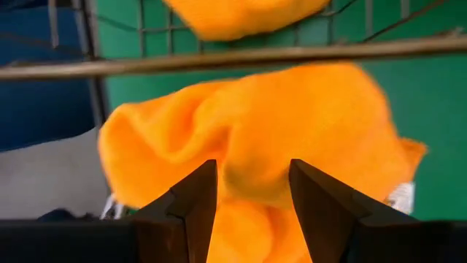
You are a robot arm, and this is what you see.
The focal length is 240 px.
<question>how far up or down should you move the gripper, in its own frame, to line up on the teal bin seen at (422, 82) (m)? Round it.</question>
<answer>up by 0.03 metres</answer>
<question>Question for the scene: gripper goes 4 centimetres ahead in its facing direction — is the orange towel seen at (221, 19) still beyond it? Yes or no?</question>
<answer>yes</answer>
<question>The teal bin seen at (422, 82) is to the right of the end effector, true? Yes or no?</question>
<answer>yes</answer>
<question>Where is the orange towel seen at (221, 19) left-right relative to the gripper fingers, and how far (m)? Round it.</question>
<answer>left by 0.02 metres</answer>
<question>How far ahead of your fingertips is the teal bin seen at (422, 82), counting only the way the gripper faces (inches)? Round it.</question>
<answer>3 inches</answer>
